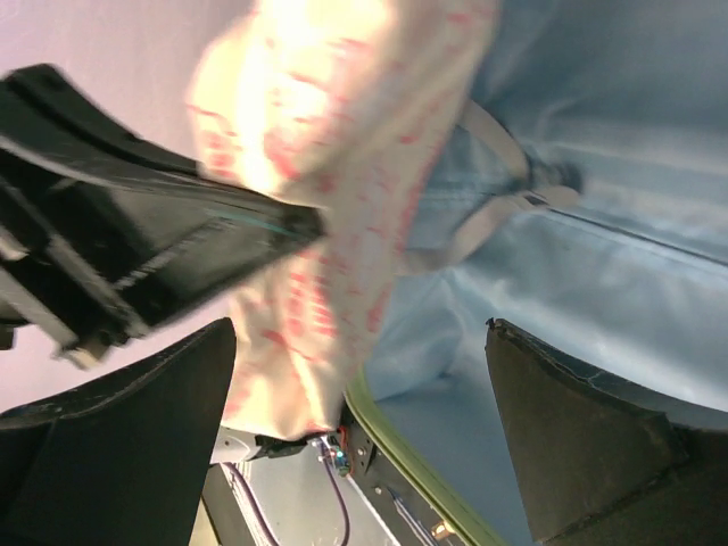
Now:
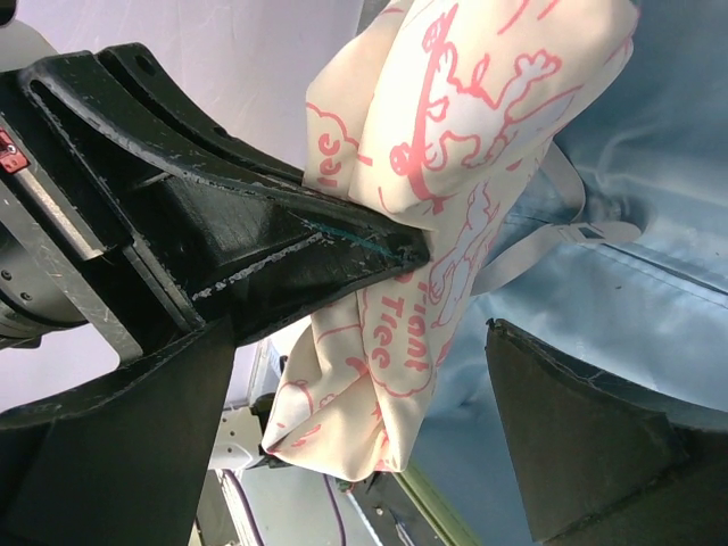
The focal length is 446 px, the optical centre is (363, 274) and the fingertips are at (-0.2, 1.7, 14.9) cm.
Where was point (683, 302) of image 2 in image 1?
[621, 254]
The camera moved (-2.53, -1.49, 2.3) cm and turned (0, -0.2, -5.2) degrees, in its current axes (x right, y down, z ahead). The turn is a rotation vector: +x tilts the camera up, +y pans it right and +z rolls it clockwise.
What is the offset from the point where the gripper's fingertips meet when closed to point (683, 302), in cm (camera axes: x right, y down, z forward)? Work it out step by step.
Same point in image 1: (621, 254)
Lens distortion: small
With the camera's turn undone = (621, 254) rotated by (0, 0.2, 5.2) degrees = (624, 278)
Shift in x = 624 - 683 = -59 px
Pixels from centre = 624 - 363 = 261 px
Depth = (focal length * move right - pixels from centre * move ahead) / shift = (446 * (-2.53) - 261 * 2.3) / (-59) = (-1128.38 - 600.3) / (-59) = -1728.68 / (-59) = 29.3 cm
Right of the camera ≈ 21.3 cm
Down from the camera ≈ 1.8 cm
From the fingertips = (right, down, depth) - fingertips = (21.3, 1.8, 29.3) - (-0.2, 1.7, 14.9) = (21.5, 0.1, 14.4) cm
Is that point where the fingertips would close? no
